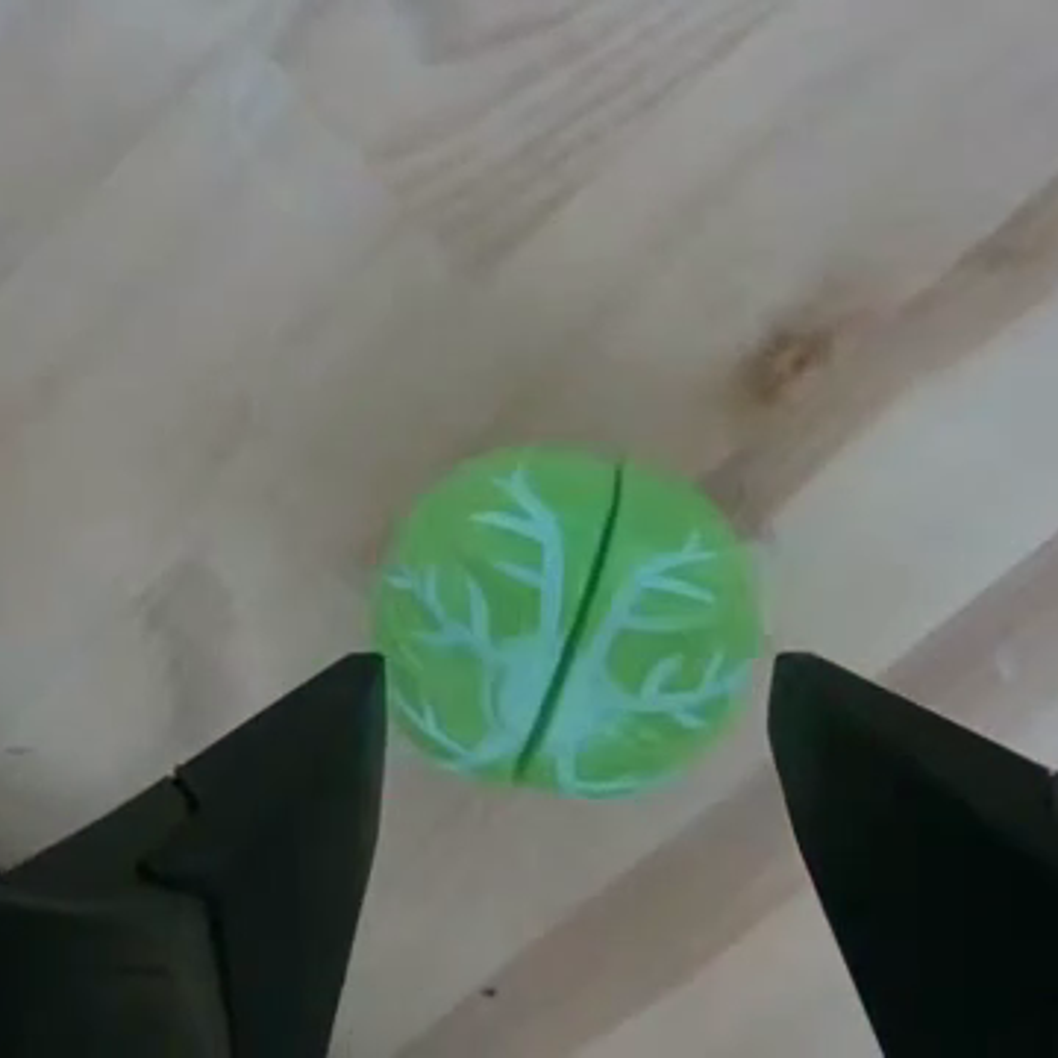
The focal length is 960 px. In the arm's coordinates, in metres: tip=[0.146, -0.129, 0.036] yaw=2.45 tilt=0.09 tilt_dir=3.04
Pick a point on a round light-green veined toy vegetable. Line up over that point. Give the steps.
Round light-green veined toy vegetable: pixel (568, 627)
Spot straight below the gripper: (571, 652)
Gap right in the image ≈ -0.001 m
Gap up in the image ≈ 0.003 m
Image right, in the arm's axes = (cos(yaw), sin(yaw)) = (cos(2.45), sin(2.45)) = (-0.770, 0.638)
Image up, in the arm's axes = (-sin(yaw), cos(yaw)) = (-0.638, -0.770)
Move = gap right × image right + gap up × image up = -0.001 × (-0.770, 0.638) + 0.003 × (-0.638, -0.770) = (-0.001, -0.003) m
Target = tip + move = (0.146, -0.129) + (-0.001, -0.003) = (0.145, -0.132) m
Length of the move = √((-0.001)² + (-0.003)²) = 0.003 m
Lined up to begin with (within 0.02 m)? 0.003 < 0.02, so yes
